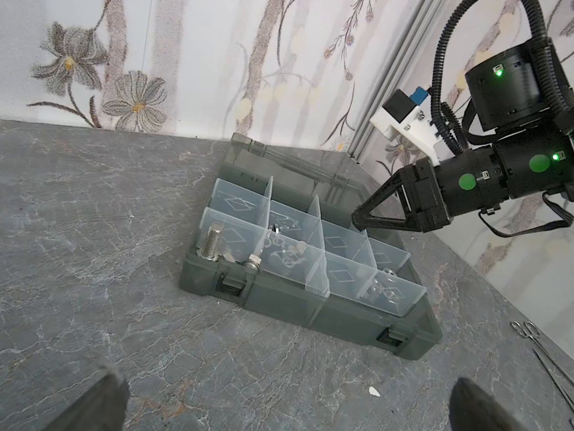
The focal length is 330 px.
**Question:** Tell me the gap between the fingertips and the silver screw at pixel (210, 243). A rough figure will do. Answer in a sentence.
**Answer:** From the fingertips, the distance to the silver screw at pixel (210, 243) comes to 26 cm.

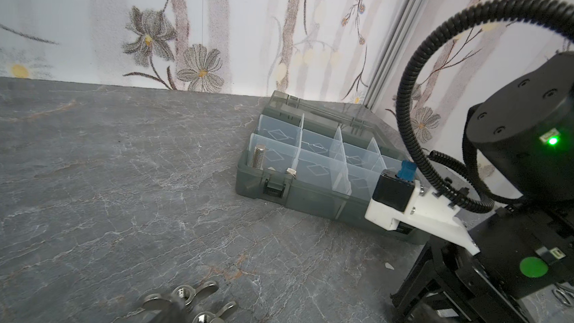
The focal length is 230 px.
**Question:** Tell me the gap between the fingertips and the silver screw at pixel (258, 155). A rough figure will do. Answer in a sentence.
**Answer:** From the fingertips, the distance to the silver screw at pixel (258, 155) comes to 24 cm.

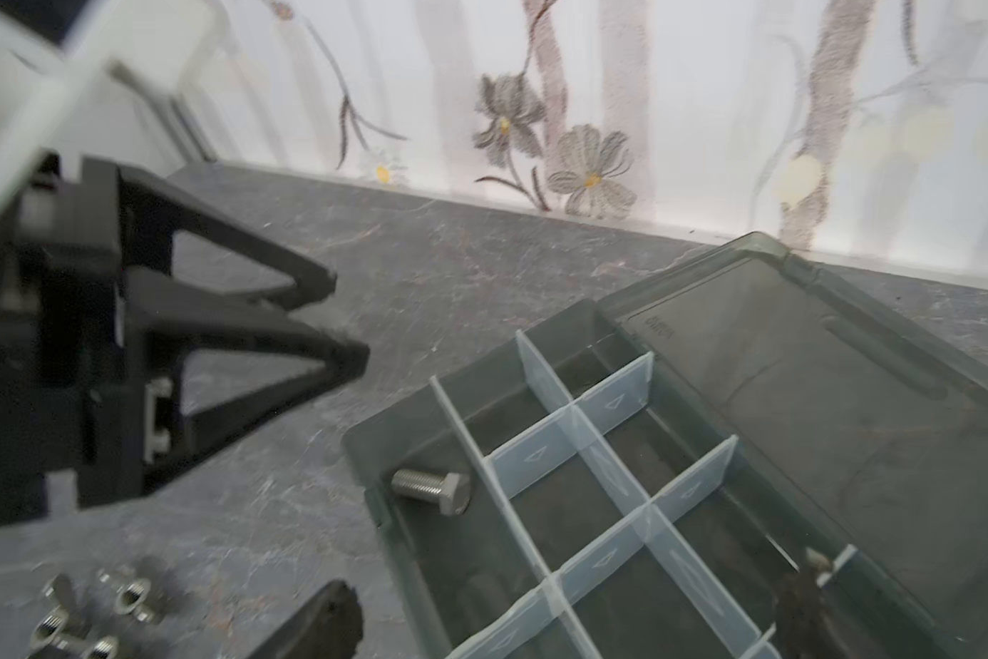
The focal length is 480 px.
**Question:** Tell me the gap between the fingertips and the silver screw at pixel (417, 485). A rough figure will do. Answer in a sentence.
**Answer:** From the fingertips, the distance to the silver screw at pixel (417, 485) comes to 24 cm.

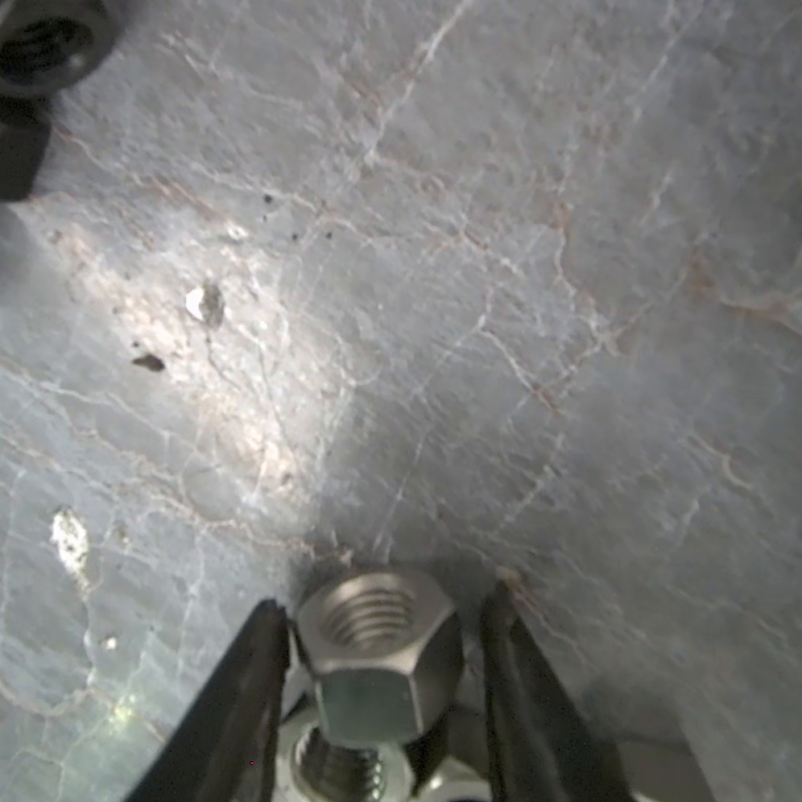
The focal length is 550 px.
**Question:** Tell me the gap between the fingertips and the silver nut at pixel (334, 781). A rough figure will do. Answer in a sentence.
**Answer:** From the fingertips, the distance to the silver nut at pixel (334, 781) comes to 2 cm.

